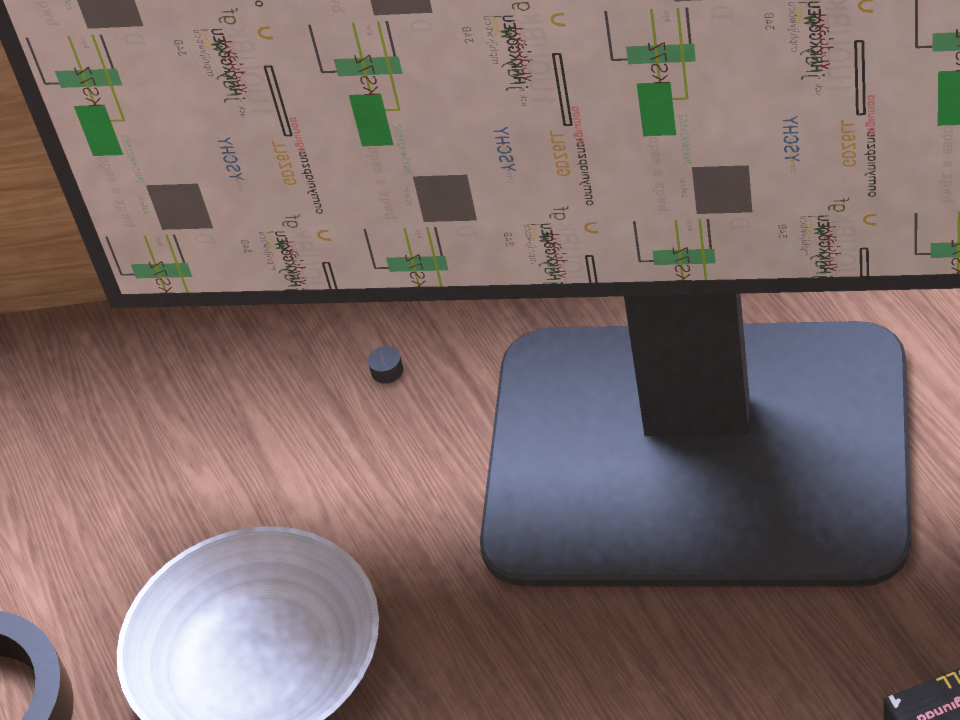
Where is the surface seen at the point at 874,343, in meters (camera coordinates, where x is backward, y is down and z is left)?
(-1.195, -0.009, -0.213)

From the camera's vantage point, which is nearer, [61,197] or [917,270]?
[917,270]

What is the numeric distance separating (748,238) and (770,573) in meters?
0.18

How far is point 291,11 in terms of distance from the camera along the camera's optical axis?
95.6 centimetres

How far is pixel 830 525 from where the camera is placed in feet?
3.68

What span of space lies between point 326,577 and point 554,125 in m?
0.29

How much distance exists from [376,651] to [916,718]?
276 millimetres

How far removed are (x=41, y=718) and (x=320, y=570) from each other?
159 millimetres

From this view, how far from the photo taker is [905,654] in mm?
1079

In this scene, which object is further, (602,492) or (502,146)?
(602,492)

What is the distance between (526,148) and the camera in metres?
1.01

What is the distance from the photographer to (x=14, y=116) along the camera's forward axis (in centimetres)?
120.1

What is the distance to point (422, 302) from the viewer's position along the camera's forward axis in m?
1.28

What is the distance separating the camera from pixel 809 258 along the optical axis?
3.424 ft

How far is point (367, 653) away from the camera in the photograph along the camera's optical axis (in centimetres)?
109.6

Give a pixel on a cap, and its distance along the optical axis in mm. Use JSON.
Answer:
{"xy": [385, 364], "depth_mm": 1235}

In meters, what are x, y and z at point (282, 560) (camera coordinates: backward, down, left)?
(-1.155, 0.104, 0.103)

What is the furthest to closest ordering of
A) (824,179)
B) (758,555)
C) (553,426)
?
(553,426)
(758,555)
(824,179)
